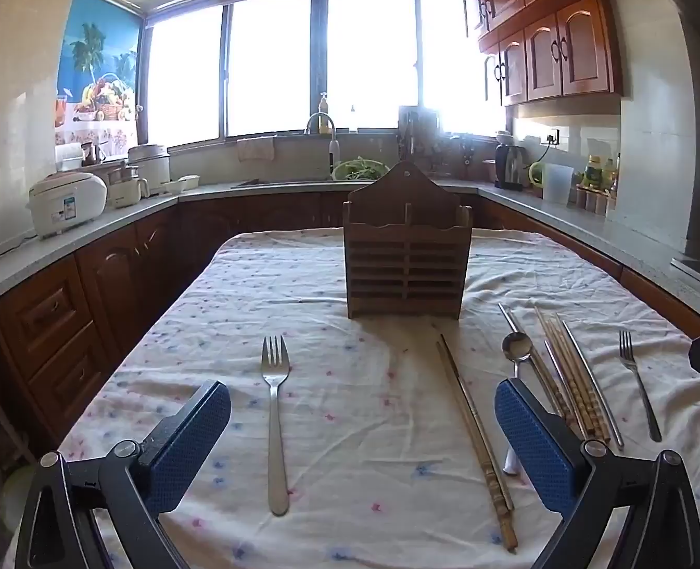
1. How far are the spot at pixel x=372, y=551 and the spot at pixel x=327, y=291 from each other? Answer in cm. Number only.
36.4
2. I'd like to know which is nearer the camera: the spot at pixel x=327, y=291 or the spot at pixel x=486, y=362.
spot at pixel x=486, y=362
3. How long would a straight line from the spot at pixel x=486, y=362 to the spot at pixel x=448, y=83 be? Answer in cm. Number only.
214.2
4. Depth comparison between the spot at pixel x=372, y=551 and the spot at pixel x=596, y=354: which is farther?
spot at pixel x=596, y=354
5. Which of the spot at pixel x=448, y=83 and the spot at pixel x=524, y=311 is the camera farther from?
spot at pixel x=448, y=83
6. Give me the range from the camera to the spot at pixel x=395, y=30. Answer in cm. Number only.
166.0
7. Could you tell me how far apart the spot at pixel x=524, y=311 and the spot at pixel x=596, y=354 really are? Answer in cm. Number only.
12.6
